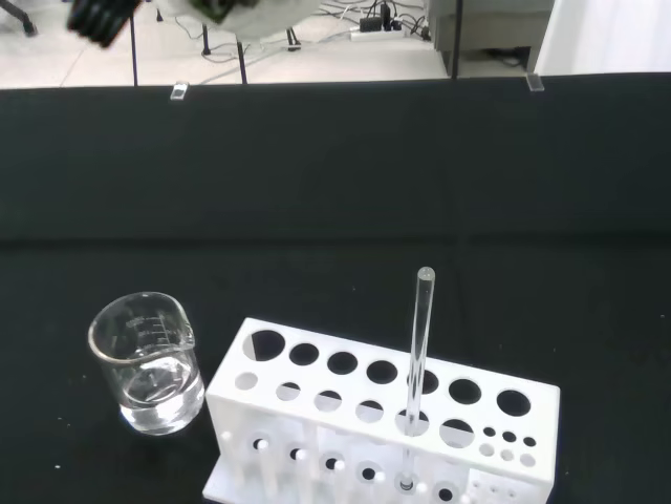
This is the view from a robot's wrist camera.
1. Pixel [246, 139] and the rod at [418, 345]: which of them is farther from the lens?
pixel [246, 139]
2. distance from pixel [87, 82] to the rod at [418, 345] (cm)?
245.2 cm
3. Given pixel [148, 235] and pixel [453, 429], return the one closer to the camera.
pixel [453, 429]
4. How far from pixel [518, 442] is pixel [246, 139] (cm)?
54.3 cm
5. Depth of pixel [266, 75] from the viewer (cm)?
251.1 cm
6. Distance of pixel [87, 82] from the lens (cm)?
245.4 cm
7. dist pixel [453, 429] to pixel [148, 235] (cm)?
38.2 cm
